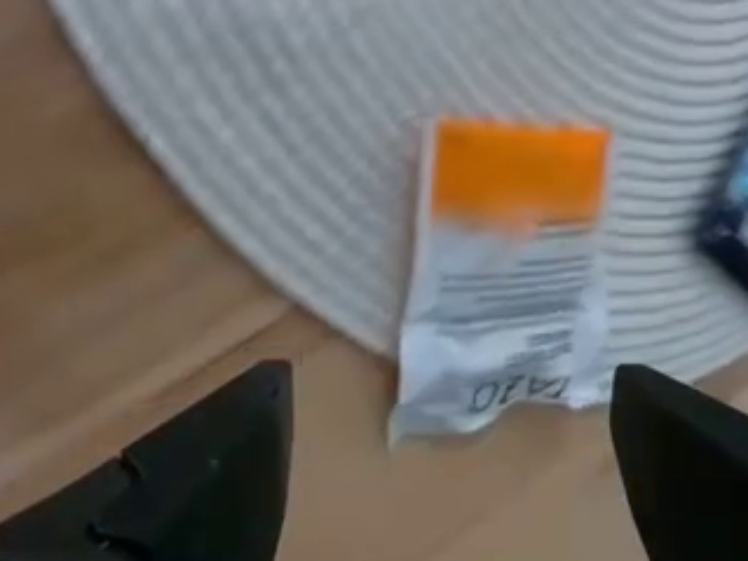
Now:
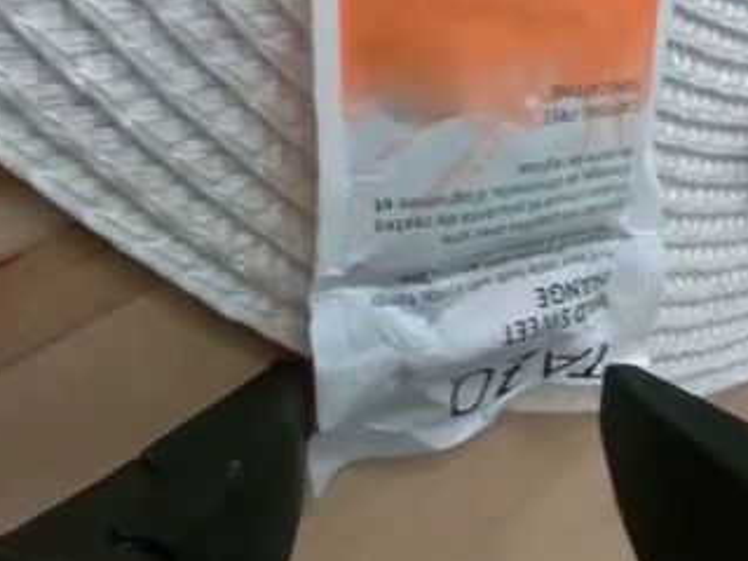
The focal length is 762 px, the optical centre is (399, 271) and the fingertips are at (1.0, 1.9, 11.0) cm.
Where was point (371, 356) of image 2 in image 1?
[431, 364]
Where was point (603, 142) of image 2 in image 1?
[570, 251]
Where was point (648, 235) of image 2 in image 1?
[597, 309]
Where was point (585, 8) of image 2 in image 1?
[561, 177]
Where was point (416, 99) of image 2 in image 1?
[466, 225]
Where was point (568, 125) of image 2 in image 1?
[550, 241]
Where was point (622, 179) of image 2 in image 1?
[581, 273]
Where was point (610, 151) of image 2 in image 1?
[574, 256]
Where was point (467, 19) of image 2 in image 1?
[498, 184]
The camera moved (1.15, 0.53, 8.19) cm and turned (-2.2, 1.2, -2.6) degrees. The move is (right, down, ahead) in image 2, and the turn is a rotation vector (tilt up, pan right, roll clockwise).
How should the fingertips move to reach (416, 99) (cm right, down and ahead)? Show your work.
Same point in image 1: (466, 225)
Lens distortion: small
With the camera's turn undone = (466, 225) rotated by (2.2, -1.2, 2.6) degrees = (453, 198)
Disparity in y = 198 − 99 = 99 px
Pixels from centre = 198 − 271 = -73 px
Depth = (focal length × move down − pixels from centre × move ahead) / disparity = (762 × 0.53 − (-73) × 8.19) / 99 = (403.86 − (-597.87)) / 99 = 1001.73 / 99 = 10.1 cm
Right of the camera = (x − centre x) × depth / focal length = (416 − 399) × 10.1 / 762 = 0.2 cm
Down from the camera = (y − centre y) × depth / focal length = (99 − 271) × 10.1 / 762 = -2.3 cm
Offset = (right, down, depth) − fingertips = (0.2, -2.3, 10.1) − (1.0, 1.9, 11.0) = (-0.8, -4.2, -0.9) cm
Between the fingers? no
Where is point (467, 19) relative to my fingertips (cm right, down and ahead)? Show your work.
Same point in image 1: (498, 184)
Lens distortion: small
With the camera's turn undone = (498, 184) rotated by (2.2, -1.2, 2.6) degrees = (487, 159)
Disparity in y = 159 − 19 = 140 px
Pixels from centre = 159 − 271 = -112 px
Depth = (focal length × move down − pixels from centre × move ahead) / disparity = (762 × 0.53 − (-112) × 8.19) / 140 = (403.86 − (-917.28)) / 140 = 1321.14 / 140 = 9.4 cm
Right of the camera = (x − centre x) × depth / focal length = (467 − 399) × 9.4 / 762 = 0.8 cm
Down from the camera = (y − centre y) × depth / focal length = (19 − 271) × 9.4 / 762 = -3.1 cm
Offset = (right, down, depth) − fingertips = (0.8, -3.1, 9.4) − (1.0, 1.9, 11.0) = (-0.2, -5.0, -1.6) cm
Between the fingers? no
